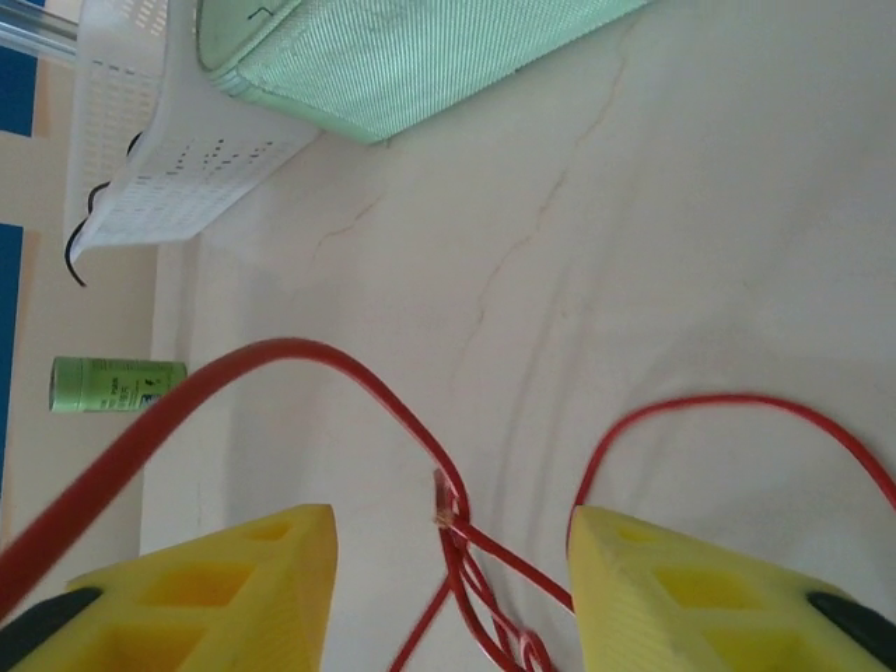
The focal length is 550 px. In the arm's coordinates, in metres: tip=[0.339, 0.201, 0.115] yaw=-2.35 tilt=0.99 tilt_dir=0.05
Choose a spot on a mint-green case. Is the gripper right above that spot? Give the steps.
Mint-green case: at (361, 69)
Where the gripper would land: (709, 483)
Offset right in the image ≈ -0.109 m
Offset up in the image ≈ 0.160 m
Image right, in the arm's axes = (cos(yaw), sin(yaw)) = (cos(-2.35), sin(-2.35)) = (-0.703, -0.711)
Image up, in the arm's axes = (-sin(yaw), cos(yaw)) = (0.711, -0.703)
Move = offset right · image right + offset up · image up = -0.109 · (-0.703, -0.711) + 0.160 · (0.711, -0.703) = (0.190, -0.035) m
Target = tip + move = (0.339, 0.201) + (0.190, -0.035) = (0.529, 0.166) m
Distance to move = √(0.190² + (-0.035)²) = 0.193 m
Lined up (within 0.02 m)? 0.193 ≥ 0.02, so no
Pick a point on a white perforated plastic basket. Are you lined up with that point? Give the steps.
White perforated plastic basket: at (210, 146)
Where the gripper would land: (709, 483)
Offset right in the image ≈ -0.246 m
Offset up in the image ≈ 0.172 m
Image right, in the arm's axes = (cos(yaw), sin(yaw)) = (cos(-2.35), sin(-2.35)) = (-0.703, -0.711)
Image up, in the arm's axes = (-sin(yaw), cos(yaw)) = (0.711, -0.703)
Move = offset right · image right + offset up · image up = -0.246 · (-0.703, -0.711) + 0.172 · (0.711, -0.703) = (0.295, 0.054) m
Target = tip + move = (0.339, 0.201) + (0.295, 0.054) = (0.634, 0.255) m
Distance to move = √(0.295² + 0.054²) = 0.300 m
Lined up (within 0.02 m)? 0.300 ≥ 0.02, so no
